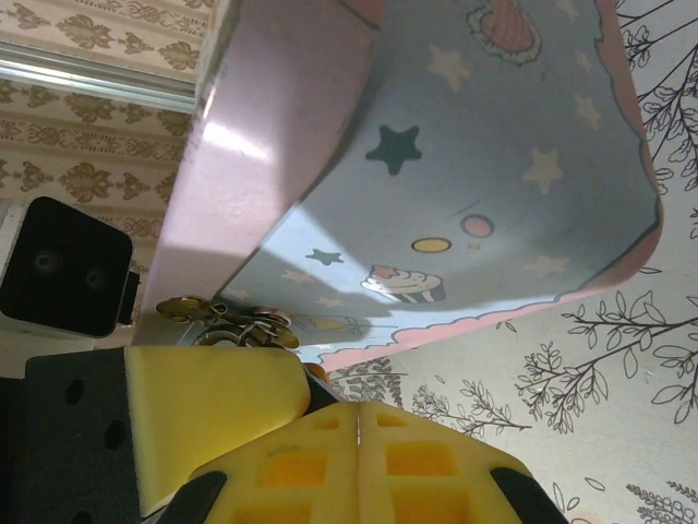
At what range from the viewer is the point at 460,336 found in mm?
158

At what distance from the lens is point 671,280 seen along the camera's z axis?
0.099 metres

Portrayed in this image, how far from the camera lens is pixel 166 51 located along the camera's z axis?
0.687m

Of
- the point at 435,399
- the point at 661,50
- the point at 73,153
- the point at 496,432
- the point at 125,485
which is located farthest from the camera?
the point at 73,153

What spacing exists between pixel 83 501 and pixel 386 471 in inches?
2.52

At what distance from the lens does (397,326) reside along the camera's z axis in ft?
0.355

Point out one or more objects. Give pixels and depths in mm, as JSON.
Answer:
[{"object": "pale blue cartoon-printed tin box", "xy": [491, 164], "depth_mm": 59}]

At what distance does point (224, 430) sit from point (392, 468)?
38 mm

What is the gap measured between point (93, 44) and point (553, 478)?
2.670ft

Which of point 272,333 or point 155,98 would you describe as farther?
point 155,98

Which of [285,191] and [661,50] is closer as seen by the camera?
[285,191]

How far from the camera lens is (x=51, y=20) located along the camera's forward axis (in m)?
0.610

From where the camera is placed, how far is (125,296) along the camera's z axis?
0.164 m

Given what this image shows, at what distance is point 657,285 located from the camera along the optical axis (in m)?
0.101

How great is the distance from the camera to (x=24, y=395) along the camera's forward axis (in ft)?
0.340

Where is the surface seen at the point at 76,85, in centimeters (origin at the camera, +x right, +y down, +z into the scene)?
(-45.0, -28.7, 68.8)

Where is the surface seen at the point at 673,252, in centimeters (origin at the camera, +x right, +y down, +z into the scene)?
(7.5, -0.2, 9.8)

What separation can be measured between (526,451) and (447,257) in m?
0.091
